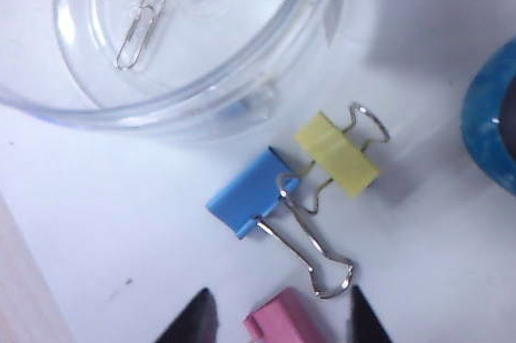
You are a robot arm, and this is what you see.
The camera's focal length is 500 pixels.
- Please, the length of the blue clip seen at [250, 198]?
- 25 millimeters.
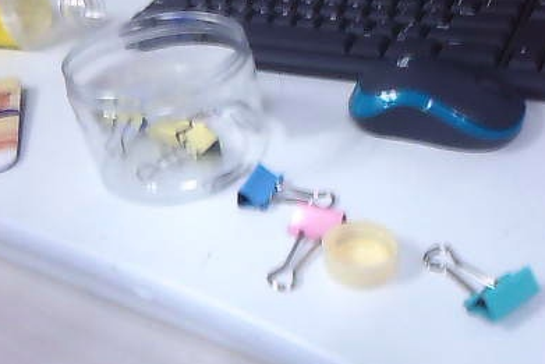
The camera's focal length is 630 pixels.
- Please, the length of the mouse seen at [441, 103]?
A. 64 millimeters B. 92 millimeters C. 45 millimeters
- B. 92 millimeters
